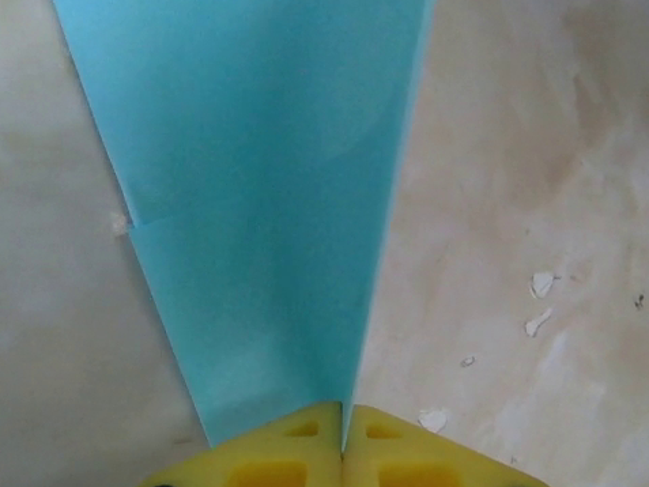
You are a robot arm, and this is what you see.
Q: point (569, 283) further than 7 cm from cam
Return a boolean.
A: true
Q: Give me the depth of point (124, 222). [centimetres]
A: 8.9 cm
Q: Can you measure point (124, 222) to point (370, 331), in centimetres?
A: 5.2 cm
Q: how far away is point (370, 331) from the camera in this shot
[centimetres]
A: 11.1 cm
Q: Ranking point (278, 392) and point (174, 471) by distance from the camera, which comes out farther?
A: point (278, 392)
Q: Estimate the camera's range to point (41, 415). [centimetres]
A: 8.2 cm
